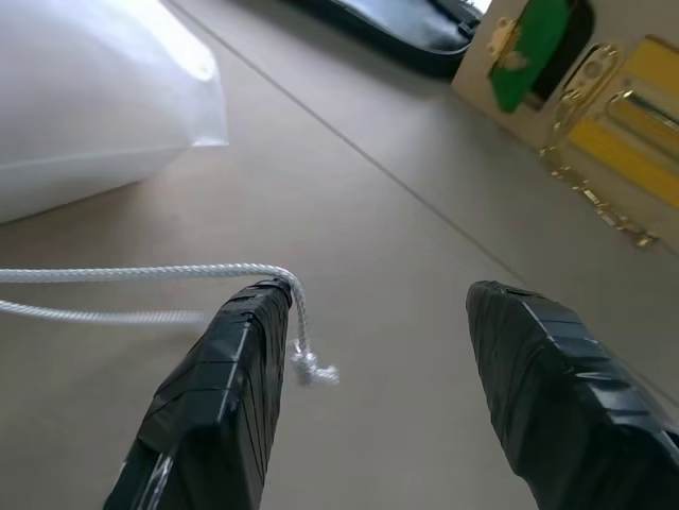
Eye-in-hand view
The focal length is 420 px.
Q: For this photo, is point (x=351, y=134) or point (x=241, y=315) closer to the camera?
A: Point (x=241, y=315)
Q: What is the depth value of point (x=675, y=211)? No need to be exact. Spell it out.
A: Two hundred sixty-eight millimetres
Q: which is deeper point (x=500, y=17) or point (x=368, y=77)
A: Point (x=368, y=77)
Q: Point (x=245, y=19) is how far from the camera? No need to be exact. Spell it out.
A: Three hundred forty-seven millimetres
